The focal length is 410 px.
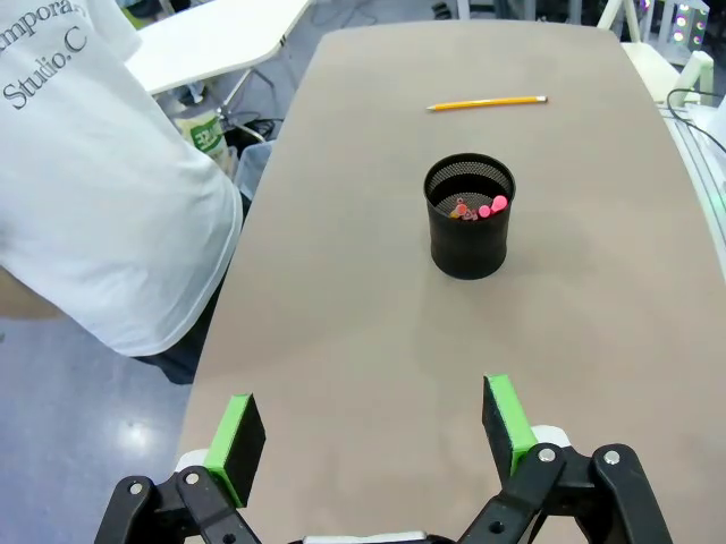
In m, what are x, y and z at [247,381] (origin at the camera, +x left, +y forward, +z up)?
(0.122, 0.411, -0.105)

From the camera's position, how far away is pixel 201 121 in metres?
1.668

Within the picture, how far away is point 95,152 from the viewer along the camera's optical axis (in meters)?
0.401

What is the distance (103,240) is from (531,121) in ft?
1.938

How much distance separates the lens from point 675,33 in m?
1.631

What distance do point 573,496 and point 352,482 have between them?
29.1cm

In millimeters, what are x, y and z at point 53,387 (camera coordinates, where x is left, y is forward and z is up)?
(1590, 1634, -540)

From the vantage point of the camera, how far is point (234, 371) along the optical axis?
0.420 m

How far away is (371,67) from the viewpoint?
2.132 feet

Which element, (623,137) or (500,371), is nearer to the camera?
(500,371)

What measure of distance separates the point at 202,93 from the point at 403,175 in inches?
110.23

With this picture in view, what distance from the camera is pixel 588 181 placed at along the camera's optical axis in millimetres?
446

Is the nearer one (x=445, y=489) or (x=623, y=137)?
(x=445, y=489)

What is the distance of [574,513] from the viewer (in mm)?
90

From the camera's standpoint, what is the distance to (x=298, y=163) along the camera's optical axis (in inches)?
21.92

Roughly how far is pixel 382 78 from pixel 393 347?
1.511ft

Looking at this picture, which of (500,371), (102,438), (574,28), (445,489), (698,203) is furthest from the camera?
(102,438)

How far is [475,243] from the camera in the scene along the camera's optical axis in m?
0.362

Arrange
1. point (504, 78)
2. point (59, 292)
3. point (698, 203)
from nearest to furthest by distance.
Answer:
point (698, 203) < point (59, 292) < point (504, 78)

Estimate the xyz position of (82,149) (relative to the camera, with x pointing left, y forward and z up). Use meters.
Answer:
(0.328, 0.382, 0.154)

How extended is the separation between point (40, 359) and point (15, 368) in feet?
0.946

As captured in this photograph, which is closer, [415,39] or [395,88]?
[395,88]

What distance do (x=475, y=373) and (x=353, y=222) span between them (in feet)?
0.744
